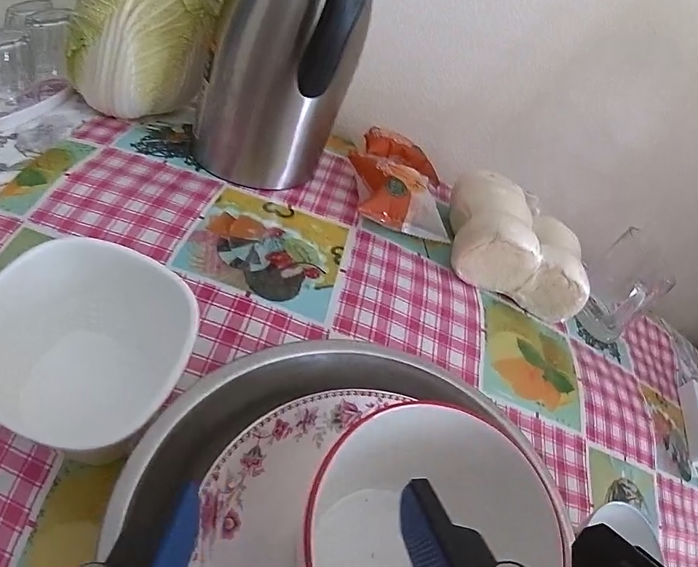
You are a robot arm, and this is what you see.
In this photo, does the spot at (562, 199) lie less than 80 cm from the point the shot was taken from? yes
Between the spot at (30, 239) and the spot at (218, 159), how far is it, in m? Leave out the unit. 0.176
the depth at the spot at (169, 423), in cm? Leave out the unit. 16.2
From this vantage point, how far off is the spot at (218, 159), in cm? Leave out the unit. 37.9
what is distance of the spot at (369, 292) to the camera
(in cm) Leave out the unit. 34.6
